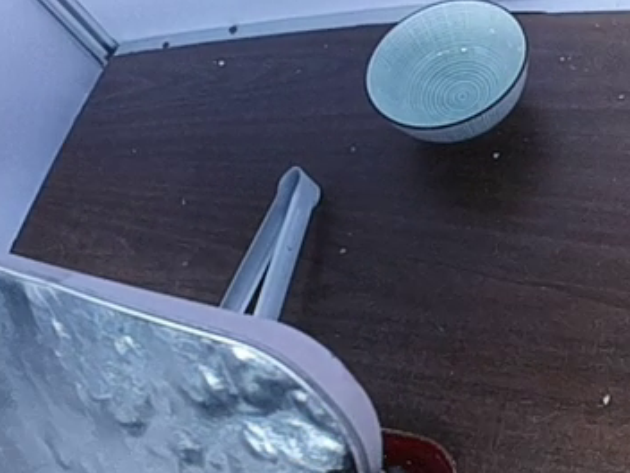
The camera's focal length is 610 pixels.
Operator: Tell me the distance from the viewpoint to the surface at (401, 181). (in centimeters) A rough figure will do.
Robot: approx. 42 centimeters
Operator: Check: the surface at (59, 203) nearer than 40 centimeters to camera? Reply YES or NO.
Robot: NO
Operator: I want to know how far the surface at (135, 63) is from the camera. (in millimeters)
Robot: approx. 666 millimeters
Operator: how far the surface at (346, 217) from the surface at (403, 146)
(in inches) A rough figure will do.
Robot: approx. 3 inches
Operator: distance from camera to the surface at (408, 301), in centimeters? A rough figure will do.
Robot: approx. 38 centimeters
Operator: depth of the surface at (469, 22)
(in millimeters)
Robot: approx. 394 millimeters
